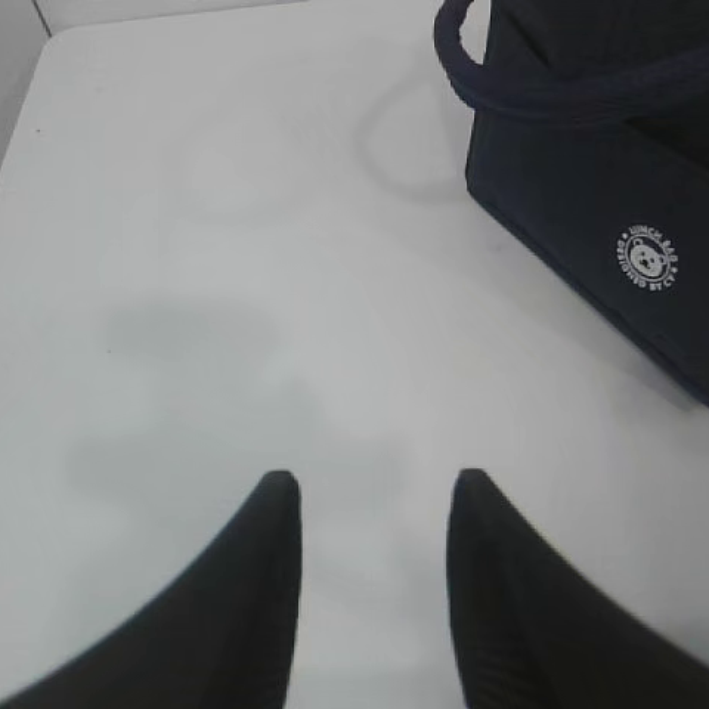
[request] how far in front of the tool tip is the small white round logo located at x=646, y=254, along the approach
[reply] 24.5 cm.
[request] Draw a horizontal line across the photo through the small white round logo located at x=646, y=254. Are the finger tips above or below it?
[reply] Below.
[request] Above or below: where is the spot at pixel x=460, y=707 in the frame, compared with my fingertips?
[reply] Below.
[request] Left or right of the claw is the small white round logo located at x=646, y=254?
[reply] Right.
